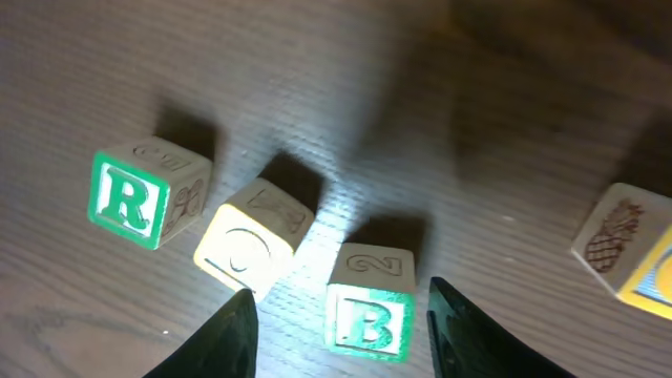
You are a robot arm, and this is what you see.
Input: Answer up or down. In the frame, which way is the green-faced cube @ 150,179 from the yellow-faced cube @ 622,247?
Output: up
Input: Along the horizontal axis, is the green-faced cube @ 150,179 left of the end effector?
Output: yes
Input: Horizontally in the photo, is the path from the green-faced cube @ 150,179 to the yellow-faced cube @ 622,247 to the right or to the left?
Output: right
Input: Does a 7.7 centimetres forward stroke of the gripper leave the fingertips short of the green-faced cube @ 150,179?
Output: no
